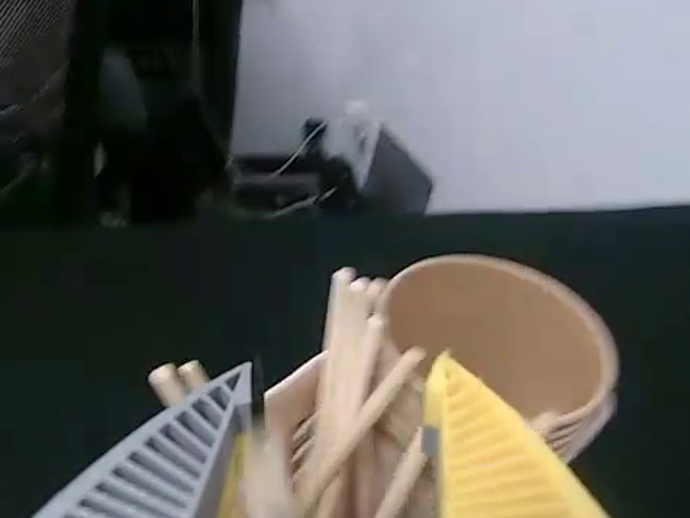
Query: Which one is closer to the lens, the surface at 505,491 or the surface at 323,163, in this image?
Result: The surface at 505,491, I think.
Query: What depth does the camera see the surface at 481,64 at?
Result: Close to 1278mm.
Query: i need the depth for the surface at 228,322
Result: Somewhere near 444mm.
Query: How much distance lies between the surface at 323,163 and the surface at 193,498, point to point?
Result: approx 1791mm
